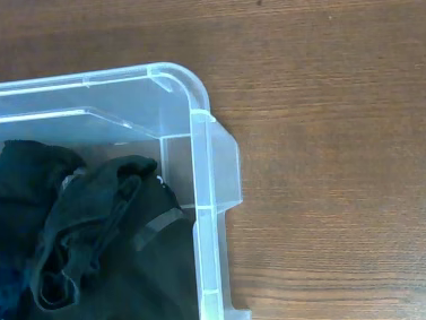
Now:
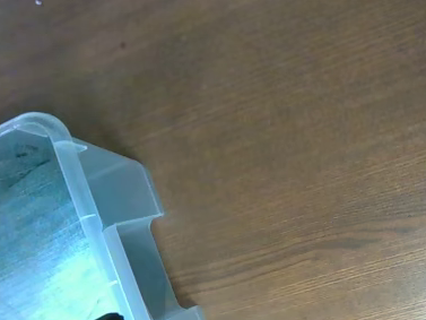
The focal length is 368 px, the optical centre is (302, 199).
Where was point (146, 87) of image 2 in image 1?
[272, 58]
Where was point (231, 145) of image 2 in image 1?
[349, 151]
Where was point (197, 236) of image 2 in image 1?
[282, 238]
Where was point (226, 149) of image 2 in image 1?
[343, 154]
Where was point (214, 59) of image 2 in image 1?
[358, 51]
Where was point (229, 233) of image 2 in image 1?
[319, 245]
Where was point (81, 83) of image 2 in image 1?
[199, 30]
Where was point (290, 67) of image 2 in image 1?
out of view
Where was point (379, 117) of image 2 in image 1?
out of view
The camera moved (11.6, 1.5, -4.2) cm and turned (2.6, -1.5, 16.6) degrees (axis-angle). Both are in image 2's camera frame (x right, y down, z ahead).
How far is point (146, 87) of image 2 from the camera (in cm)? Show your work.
Match in image 1: (272, 58)
Lens distortion: small
Without the rotation = (272, 58) rotated by (-2.6, 1.5, -16.6) degrees = (246, 90)
Parallax in x = 246 - 146 = 100 px
Pixels from centre = 246 - 302 = -56 px
Depth = (focal length · move right - pixels from centre · move ahead) / parallax = (368 · 11.6 - (-56) · (-4.2)) / 100 = (4268.8 - 235.2) / 100 = 4033.6 / 100 = 40.3 cm
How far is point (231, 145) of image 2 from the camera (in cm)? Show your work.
Match in image 1: (349, 151)
Lens distortion: small
Without the rotation = (349, 151) rotated by (-2.6, 1.5, -16.6) degrees = (345, 155)
Parallax in x = 345 - 231 = 114 px
Pixels from centre = 345 - 302 = 43 px
Depth = (focal length · move right - pixels from centre · move ahead) / parallax = (368 · 11.6 - 43 · (-4.2)) / 114 = (4268.8 - (-180.6)) / 114 = 4449.4 / 114 = 39.0 cm
